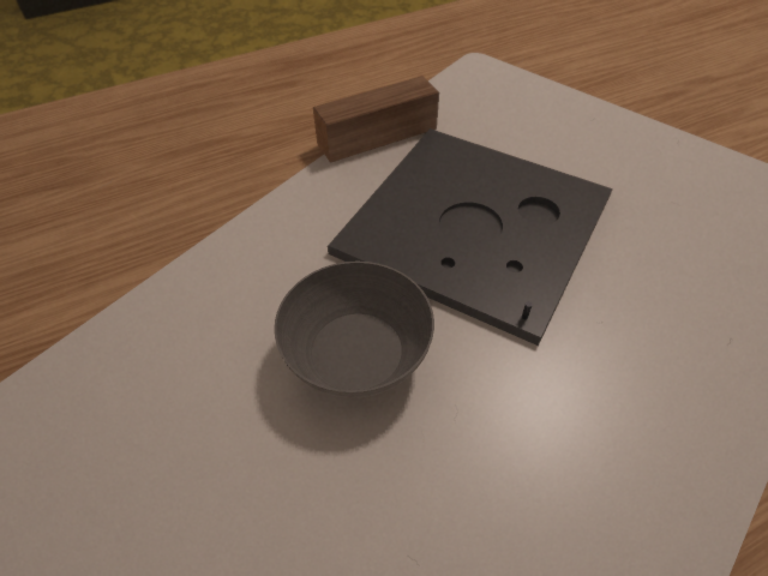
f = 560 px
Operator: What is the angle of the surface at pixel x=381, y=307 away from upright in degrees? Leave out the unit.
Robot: 41
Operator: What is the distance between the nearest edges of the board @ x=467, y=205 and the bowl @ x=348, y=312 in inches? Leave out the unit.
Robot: 0.9
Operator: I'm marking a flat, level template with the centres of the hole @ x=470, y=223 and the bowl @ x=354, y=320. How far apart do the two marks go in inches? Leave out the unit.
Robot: 5.1
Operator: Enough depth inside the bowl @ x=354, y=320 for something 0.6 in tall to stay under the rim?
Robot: Yes.
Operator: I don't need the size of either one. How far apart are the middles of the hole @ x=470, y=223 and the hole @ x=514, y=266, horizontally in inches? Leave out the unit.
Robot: 1.9
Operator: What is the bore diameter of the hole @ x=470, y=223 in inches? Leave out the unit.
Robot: 1.8
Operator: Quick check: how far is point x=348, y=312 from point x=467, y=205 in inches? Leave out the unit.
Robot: 5.1
